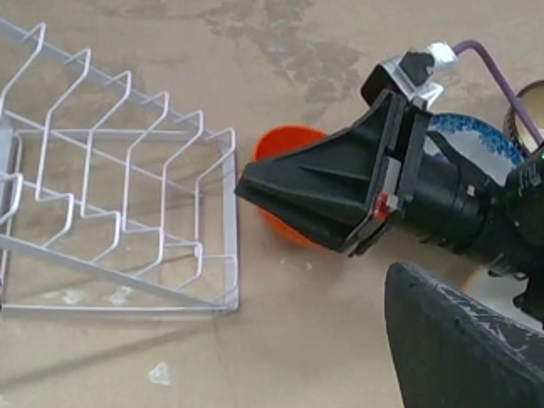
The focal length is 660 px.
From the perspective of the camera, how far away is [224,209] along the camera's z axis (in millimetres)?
564

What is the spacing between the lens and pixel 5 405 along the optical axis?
1.522ft

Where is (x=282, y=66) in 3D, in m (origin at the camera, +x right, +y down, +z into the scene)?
(0.010, -0.138, 0.649)

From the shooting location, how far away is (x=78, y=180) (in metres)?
0.555

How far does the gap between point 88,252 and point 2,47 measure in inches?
9.12

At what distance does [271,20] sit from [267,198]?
1.021 feet

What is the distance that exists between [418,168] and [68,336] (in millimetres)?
287

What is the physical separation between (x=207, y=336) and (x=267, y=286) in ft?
0.214

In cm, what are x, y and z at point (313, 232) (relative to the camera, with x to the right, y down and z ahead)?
(2.7, 1.9, 43.9)

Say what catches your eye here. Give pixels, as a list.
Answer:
- rack (42, 182)

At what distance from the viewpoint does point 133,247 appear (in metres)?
0.536

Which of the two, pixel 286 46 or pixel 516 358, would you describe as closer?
pixel 516 358

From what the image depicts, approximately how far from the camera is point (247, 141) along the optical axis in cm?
60.1

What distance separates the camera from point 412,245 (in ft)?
1.901

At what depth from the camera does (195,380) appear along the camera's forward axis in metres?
0.496

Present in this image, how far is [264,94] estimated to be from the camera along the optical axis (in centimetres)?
62.9

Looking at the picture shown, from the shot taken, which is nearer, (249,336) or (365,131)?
(365,131)

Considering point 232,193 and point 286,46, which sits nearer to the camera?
point 232,193
